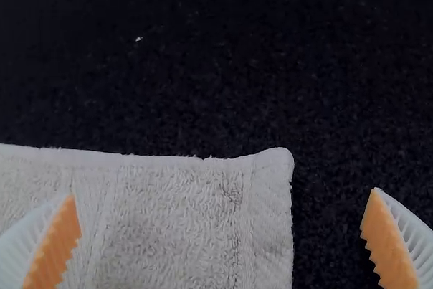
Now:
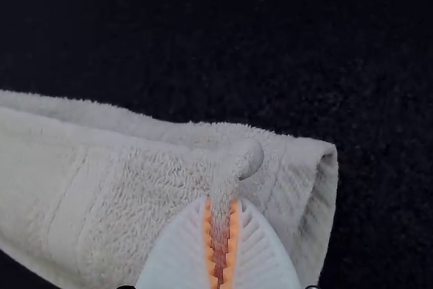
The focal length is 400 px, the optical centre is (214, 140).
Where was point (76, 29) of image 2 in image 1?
out of view
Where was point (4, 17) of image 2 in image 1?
out of view
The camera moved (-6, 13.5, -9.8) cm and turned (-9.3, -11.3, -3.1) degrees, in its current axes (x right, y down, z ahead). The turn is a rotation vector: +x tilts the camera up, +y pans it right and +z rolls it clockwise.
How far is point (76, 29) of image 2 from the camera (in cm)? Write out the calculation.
Same point in image 1: out of view, so can't triangulate
Depth by eye: about 27.7 cm
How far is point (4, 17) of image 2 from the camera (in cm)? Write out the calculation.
Same point in image 1: out of view, so can't triangulate
Depth by eye: about 34.7 cm
